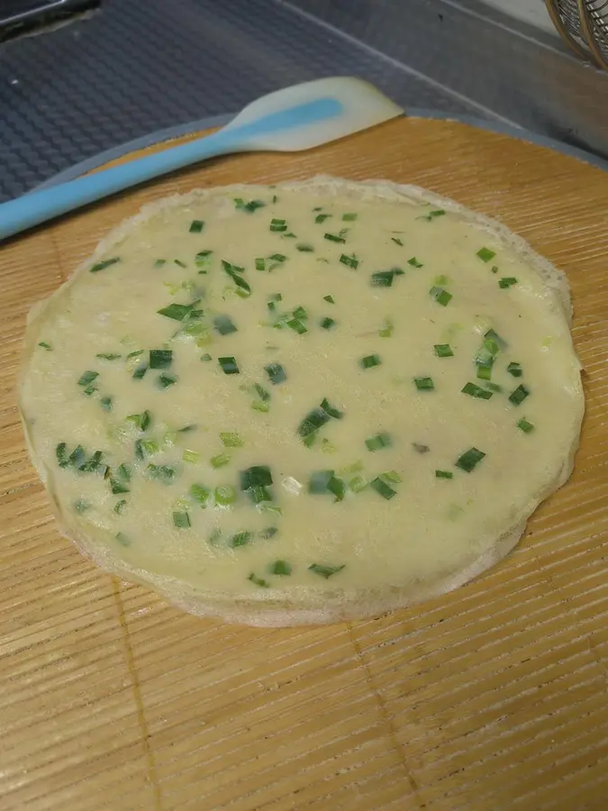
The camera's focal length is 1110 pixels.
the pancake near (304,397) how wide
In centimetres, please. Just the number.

22.7

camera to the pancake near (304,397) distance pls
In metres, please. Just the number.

0.454

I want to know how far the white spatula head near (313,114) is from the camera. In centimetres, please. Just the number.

56.5

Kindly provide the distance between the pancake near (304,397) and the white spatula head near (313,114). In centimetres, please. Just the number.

18.2

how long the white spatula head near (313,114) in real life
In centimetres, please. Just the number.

8.9

